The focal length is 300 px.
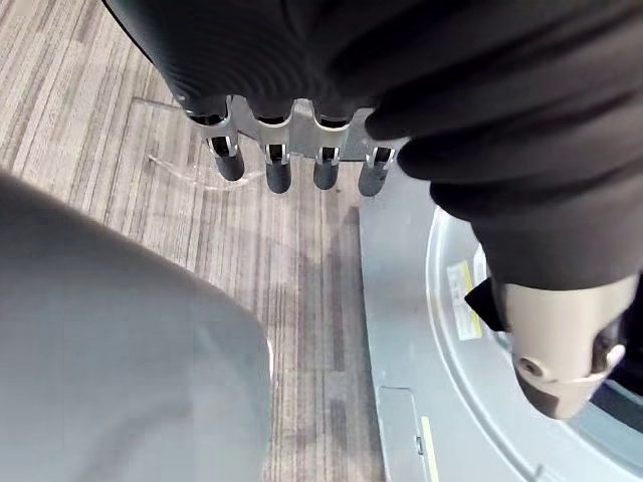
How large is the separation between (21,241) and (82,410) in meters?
0.05

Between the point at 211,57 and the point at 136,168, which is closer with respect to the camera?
the point at 211,57

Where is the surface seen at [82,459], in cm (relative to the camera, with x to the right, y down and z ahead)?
(-6.5, 5.5, 7.9)

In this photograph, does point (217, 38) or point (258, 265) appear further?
point (258, 265)

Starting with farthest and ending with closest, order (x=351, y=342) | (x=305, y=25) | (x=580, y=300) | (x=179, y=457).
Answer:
(x=351, y=342) → (x=179, y=457) → (x=580, y=300) → (x=305, y=25)

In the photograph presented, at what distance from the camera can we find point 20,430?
66 millimetres

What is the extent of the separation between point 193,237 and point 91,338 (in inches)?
23.24

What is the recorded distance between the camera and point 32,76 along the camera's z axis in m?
0.67

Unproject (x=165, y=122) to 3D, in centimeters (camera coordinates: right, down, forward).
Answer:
(-39.1, -30.5, 72.0)

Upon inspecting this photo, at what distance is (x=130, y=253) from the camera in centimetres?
10.8

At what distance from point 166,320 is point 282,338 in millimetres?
517

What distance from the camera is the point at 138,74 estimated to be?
74.8 cm

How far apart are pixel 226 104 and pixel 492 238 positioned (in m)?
0.10

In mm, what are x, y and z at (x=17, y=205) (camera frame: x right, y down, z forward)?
(-78, -11, 75)

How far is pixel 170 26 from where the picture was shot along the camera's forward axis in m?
0.07

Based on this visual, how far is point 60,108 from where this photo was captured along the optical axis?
66.0 cm

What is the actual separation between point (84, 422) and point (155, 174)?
694mm

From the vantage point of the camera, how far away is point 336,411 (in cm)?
58.9

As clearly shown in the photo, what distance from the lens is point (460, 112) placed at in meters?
0.06

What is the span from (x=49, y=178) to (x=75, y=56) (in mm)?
348

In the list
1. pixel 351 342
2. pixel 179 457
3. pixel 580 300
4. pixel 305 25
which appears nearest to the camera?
pixel 305 25

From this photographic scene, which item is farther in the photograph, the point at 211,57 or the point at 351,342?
the point at 351,342

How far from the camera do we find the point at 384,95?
0.06 m
